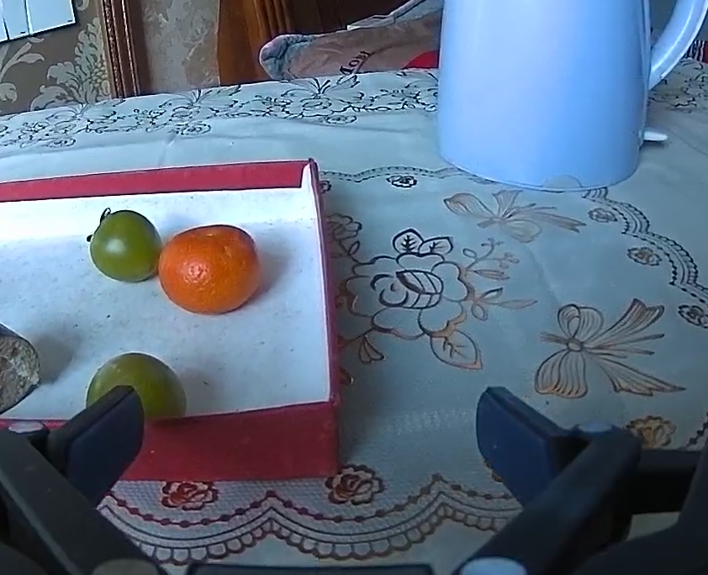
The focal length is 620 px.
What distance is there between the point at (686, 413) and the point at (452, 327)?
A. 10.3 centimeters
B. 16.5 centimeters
A
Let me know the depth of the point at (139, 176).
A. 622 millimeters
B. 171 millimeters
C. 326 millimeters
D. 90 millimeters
C
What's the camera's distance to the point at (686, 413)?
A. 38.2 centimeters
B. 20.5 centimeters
B
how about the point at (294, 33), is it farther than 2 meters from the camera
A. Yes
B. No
B
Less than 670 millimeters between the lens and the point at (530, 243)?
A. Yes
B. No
A
